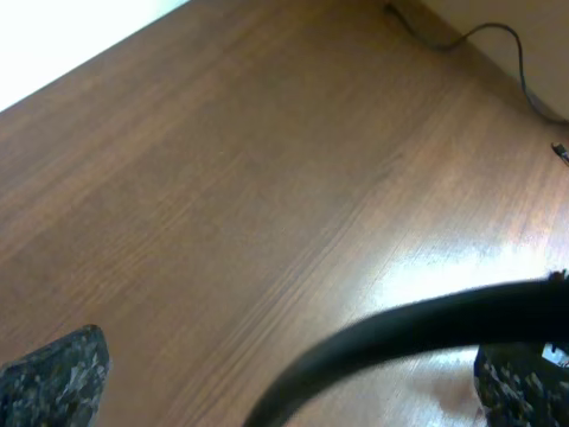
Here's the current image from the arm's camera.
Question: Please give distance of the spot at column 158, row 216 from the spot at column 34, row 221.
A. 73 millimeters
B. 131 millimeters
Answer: B. 131 millimeters

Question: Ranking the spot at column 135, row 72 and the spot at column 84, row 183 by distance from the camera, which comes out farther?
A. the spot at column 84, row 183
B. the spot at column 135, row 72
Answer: B. the spot at column 135, row 72

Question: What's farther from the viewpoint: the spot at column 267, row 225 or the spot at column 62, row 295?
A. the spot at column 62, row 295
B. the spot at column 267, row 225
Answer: B. the spot at column 267, row 225

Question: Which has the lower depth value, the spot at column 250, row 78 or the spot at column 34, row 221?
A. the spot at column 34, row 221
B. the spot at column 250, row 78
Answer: A. the spot at column 34, row 221

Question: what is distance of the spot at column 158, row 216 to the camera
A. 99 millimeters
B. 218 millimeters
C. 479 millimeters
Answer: C. 479 millimeters

